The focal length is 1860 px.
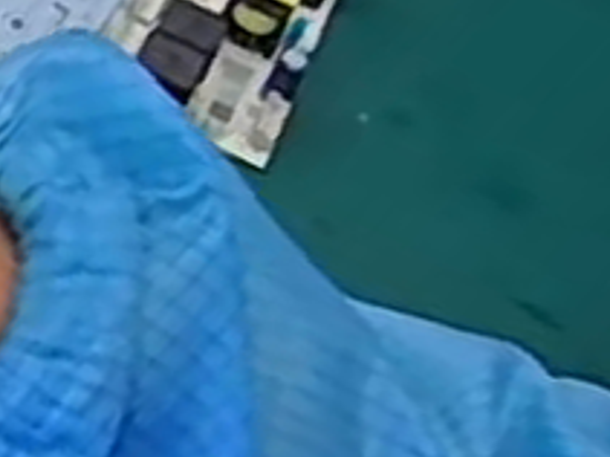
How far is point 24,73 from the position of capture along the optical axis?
33.0 centimetres

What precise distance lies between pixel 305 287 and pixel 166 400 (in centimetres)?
5.3

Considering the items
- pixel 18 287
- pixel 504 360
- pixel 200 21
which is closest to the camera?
pixel 18 287

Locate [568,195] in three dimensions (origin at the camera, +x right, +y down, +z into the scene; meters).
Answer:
(0.084, -0.011, 0.613)

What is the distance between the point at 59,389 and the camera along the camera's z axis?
31.3cm

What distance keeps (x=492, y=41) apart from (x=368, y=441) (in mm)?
270

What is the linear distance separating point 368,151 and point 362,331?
0.650ft

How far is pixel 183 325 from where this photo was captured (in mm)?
333

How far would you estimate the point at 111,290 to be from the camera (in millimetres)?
320

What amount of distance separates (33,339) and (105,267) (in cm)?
1.9

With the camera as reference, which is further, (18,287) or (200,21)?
(200,21)

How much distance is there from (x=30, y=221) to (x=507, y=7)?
0.335 m

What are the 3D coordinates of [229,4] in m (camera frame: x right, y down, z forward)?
(-0.023, -0.069, 0.572)

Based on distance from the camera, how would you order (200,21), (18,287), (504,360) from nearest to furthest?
(18,287) → (504,360) → (200,21)

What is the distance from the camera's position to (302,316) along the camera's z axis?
37.1 centimetres

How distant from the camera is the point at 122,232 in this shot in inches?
12.87

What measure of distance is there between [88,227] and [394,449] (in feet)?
0.284

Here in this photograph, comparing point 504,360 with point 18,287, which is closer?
point 18,287

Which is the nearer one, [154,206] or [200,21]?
[154,206]

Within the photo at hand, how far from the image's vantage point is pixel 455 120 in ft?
1.973

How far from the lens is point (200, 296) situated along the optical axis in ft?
1.098

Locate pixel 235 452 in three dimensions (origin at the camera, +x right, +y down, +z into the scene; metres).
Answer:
(-0.013, 0.040, 0.338)

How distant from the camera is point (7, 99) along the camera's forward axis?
1.080 feet
